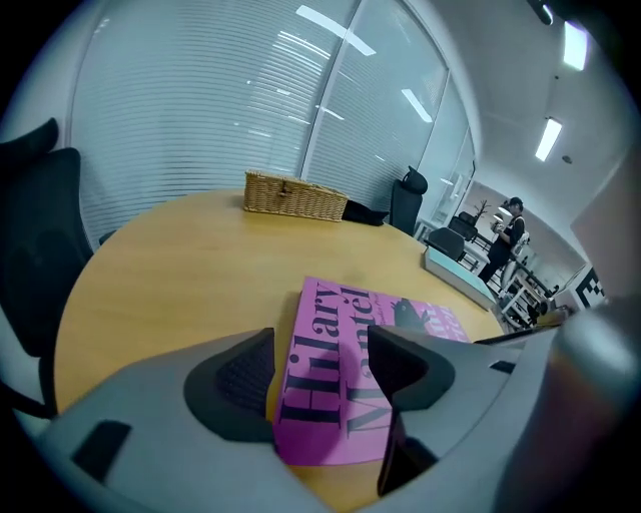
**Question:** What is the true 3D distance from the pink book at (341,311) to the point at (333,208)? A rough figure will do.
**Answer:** About 37 centimeters

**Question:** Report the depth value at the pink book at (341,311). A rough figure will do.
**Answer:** About 15 centimeters

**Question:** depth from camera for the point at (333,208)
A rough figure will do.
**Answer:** About 46 centimeters

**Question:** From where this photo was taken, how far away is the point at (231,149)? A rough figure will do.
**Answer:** About 46 centimeters

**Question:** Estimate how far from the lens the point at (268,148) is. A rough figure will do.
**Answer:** About 54 centimeters

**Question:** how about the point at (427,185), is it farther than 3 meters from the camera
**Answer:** No

